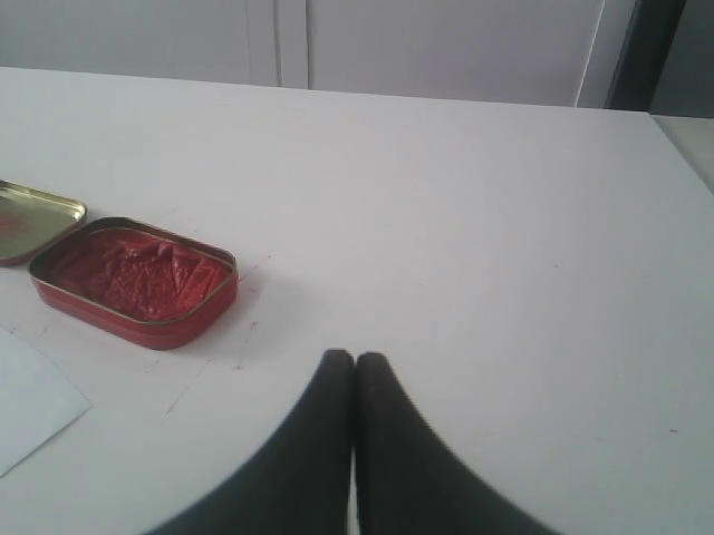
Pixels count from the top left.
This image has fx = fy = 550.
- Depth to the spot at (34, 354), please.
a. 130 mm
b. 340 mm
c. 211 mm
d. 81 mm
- b.
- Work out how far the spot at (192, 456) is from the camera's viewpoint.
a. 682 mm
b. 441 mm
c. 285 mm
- c.
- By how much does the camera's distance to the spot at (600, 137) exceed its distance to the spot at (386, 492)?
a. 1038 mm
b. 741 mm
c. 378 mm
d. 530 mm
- d.
